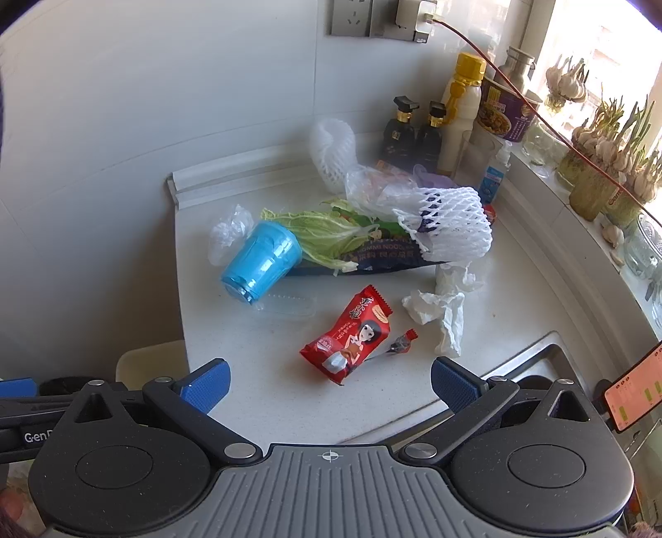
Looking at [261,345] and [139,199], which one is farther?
[139,199]

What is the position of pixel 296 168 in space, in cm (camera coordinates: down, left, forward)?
(-20.7, 6.7, 51.9)

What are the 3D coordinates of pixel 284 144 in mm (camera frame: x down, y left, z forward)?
(-240, 85, 486)

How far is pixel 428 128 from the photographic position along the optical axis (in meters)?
0.477

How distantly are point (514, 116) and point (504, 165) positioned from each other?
115 millimetres

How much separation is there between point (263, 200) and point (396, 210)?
250mm

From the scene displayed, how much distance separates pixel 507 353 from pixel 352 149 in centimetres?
37.5

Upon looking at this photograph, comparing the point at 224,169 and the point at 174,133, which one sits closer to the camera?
the point at 174,133

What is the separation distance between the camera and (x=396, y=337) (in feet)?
1.201

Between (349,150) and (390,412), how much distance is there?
371mm

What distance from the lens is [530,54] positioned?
368 millimetres

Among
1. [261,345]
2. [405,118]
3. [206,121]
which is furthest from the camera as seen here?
[405,118]

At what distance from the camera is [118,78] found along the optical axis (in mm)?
272

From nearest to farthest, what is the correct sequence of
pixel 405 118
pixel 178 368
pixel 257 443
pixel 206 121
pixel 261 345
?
pixel 257 443 → pixel 261 345 → pixel 206 121 → pixel 405 118 → pixel 178 368

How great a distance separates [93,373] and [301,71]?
1.044m

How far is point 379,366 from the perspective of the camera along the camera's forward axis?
13.55 inches

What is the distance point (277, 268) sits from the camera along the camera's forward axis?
1.088 feet

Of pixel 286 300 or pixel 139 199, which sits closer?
pixel 286 300

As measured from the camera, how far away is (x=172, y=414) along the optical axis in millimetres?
65

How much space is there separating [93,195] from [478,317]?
2.103 feet

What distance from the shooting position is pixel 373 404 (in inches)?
12.52

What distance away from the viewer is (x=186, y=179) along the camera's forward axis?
0.447 meters

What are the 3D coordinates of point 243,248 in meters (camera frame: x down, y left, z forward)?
(-0.040, 0.101, 0.332)
